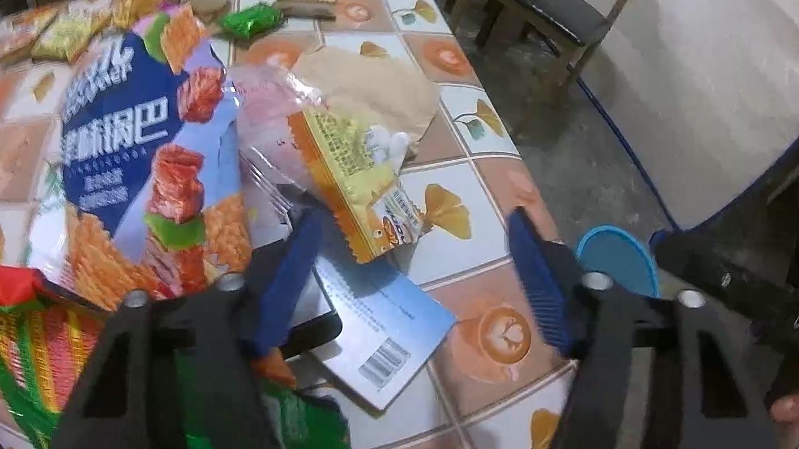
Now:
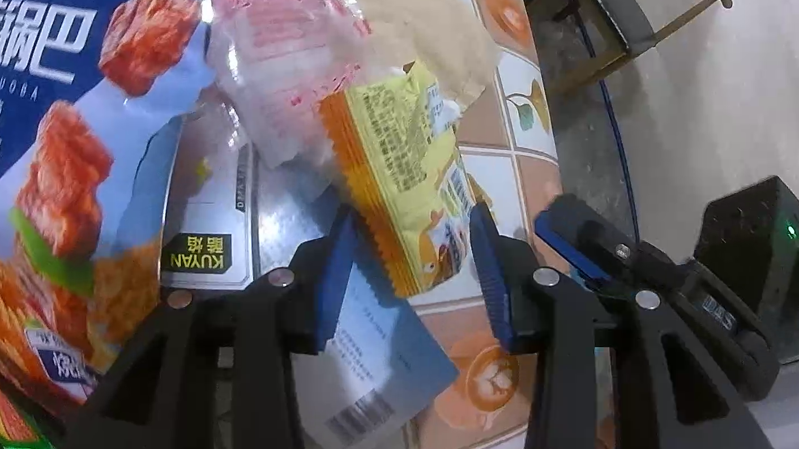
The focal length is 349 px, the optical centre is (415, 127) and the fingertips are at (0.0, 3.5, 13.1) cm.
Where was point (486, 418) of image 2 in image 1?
[510, 370]
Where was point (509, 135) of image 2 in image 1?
[463, 146]
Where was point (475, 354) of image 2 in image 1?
[481, 315]
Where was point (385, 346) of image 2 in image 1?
[389, 304]
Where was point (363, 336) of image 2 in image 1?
[371, 299]
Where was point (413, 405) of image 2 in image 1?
[425, 349]
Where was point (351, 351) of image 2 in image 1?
[365, 311]
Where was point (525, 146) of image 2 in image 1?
[480, 151]
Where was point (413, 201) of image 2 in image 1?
[356, 182]
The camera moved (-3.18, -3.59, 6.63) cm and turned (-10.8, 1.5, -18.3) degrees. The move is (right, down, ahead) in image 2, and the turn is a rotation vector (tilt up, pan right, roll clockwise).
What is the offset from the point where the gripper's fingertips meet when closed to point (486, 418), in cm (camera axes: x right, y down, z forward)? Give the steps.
In image 1: (510, 370)
Lens distortion: too large to triangulate
Estimated depth ~ 14.9 cm
Right of the camera ~ 4.2 cm
Down from the camera ~ 17.2 cm
Offset = (right, down, depth) - fingertips = (4.2, 17.2, 14.9) - (0.0, 3.5, 13.1) = (4.2, 13.7, 1.8) cm
Would closing now pinch that exact spot? no
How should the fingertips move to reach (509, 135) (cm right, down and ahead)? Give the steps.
In image 1: (463, 146)
Lens distortion: small
Without the rotation = (463, 146) rotated by (10.8, -1.5, 18.3) degrees = (456, 94)
Disparity in x = 456 - 509 = -53 px
Pixels from centre = 456 - 415 = 41 px
Depth = (focal length * move right - pixels from centre * move ahead) / disparity = (349 * (-3.18) - 41 * 6.63) / (-53) = (-1109.82 - 271.83) / (-53) = -1381.65 / (-53) = 26.1 cm
Right of the camera ~ 7.2 cm
Down from the camera ~ 0.5 cm
Offset = (right, down, depth) - fingertips = (7.2, 0.5, 26.1) - (0.0, 3.5, 13.1) = (7.2, -3.0, 13.0) cm
Would closing now pinch that exact spot? no
